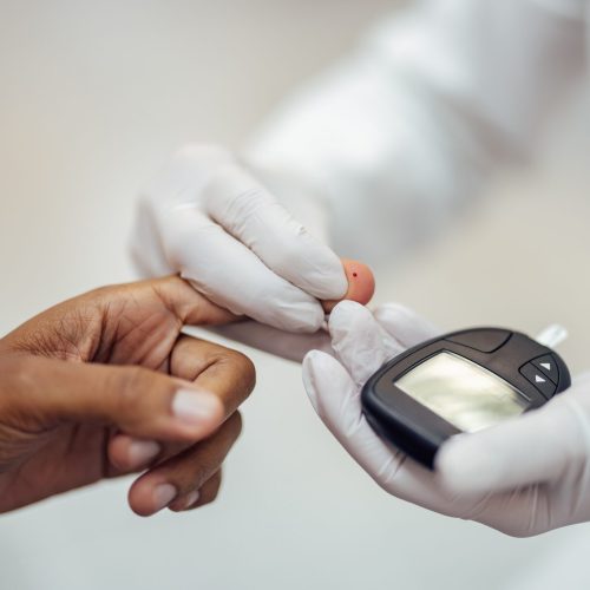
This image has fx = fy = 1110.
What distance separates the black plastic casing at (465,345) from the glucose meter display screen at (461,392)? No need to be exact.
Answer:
roughly 0.03 m
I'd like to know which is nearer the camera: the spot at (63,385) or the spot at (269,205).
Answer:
the spot at (63,385)
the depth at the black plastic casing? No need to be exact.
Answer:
roughly 0.41 m
